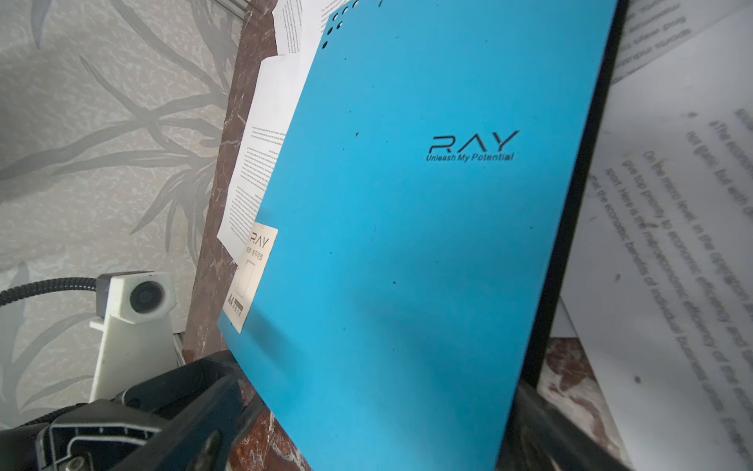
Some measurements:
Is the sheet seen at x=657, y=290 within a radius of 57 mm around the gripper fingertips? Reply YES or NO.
NO.
